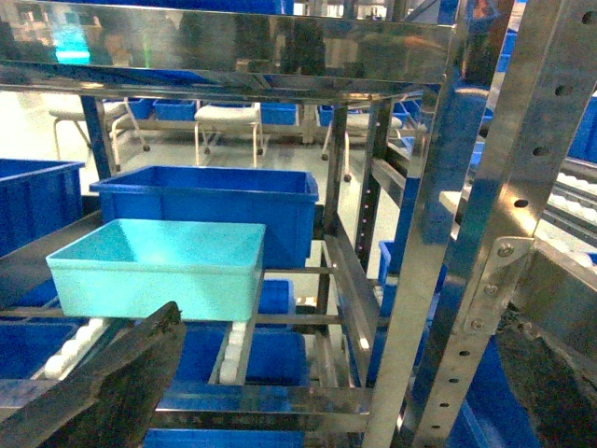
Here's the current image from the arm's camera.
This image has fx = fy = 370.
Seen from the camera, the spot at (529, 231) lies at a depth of 35 centimeters.
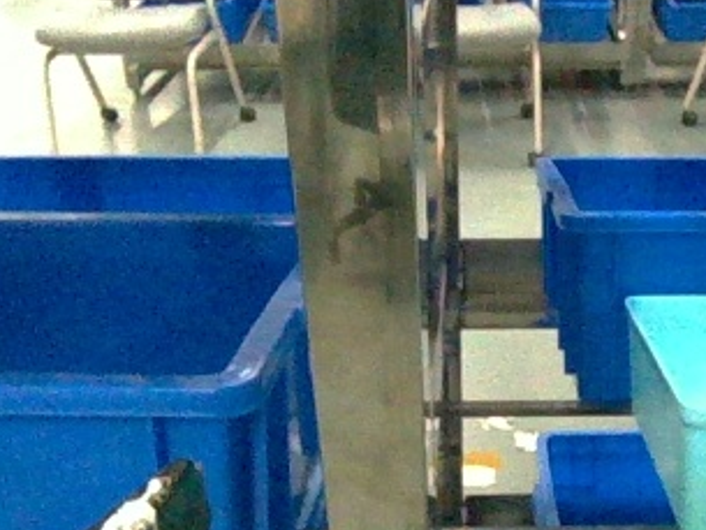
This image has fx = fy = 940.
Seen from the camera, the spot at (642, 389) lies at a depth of 70 centimeters.
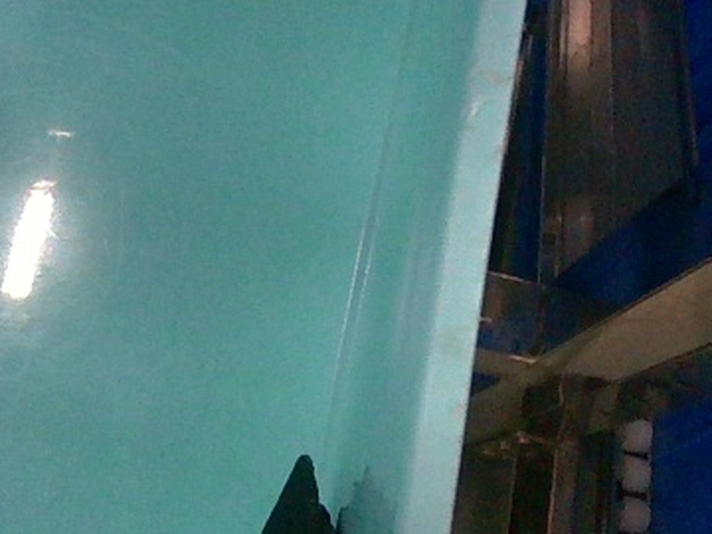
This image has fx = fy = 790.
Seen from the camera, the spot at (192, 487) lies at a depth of 15 centimeters.
